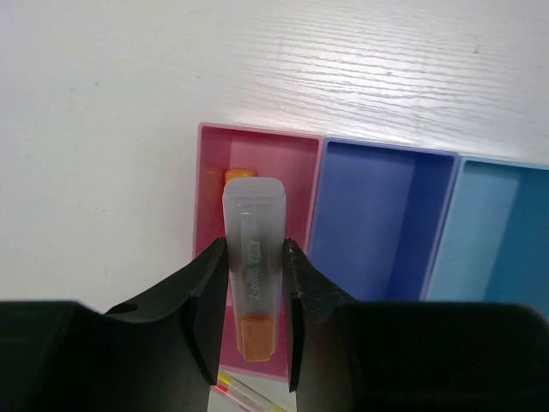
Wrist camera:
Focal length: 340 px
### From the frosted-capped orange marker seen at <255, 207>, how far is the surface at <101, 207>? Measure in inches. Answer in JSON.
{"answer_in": 9.0}

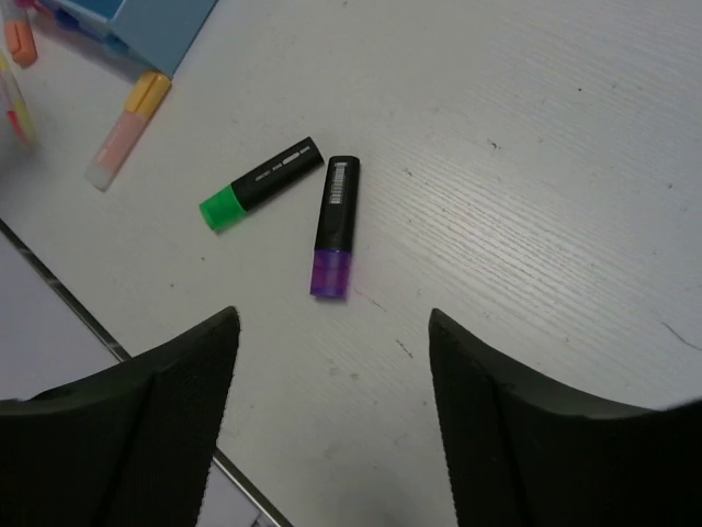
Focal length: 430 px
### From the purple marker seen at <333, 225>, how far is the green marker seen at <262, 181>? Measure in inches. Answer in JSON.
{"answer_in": 2.8}

